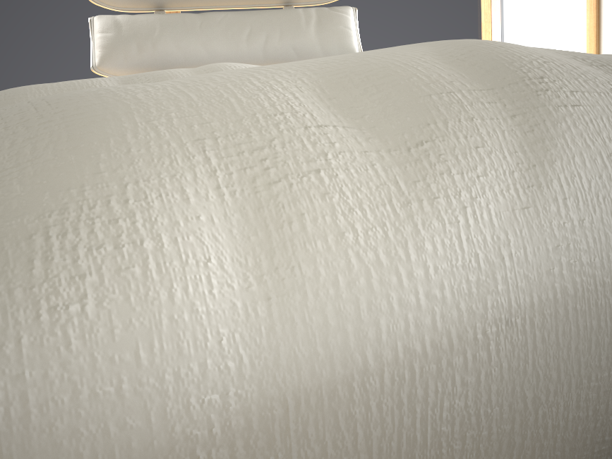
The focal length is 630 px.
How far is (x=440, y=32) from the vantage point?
320 centimetres

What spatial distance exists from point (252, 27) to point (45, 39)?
47.2 inches

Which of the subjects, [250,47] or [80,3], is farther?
[80,3]

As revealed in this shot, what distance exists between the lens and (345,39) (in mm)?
1311

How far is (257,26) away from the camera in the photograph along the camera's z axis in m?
1.28

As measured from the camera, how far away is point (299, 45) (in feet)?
4.23

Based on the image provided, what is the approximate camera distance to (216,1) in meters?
1.34

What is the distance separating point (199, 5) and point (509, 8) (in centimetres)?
263

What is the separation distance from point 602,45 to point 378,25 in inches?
70.7

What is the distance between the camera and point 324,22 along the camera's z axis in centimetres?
130

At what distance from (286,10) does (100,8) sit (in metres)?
1.22

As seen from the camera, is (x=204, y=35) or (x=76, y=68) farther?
(x=76, y=68)

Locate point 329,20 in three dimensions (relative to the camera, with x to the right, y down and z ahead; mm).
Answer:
(49, -438, 1304)

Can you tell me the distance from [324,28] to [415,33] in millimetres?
1954

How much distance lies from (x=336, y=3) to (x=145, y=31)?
1.76 metres

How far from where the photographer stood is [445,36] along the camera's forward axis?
322 cm

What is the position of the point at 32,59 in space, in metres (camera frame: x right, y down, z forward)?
(-0.94, -0.59, 2.12)

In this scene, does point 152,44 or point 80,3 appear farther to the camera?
point 80,3

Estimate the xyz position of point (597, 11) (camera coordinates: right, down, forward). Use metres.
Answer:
(1.81, -1.36, 3.91)

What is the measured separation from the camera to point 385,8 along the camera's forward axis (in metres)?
2.98

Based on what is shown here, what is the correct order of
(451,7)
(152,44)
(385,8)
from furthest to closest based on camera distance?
1. (451,7)
2. (385,8)
3. (152,44)

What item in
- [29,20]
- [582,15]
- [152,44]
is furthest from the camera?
[582,15]

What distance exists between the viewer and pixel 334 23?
1306mm
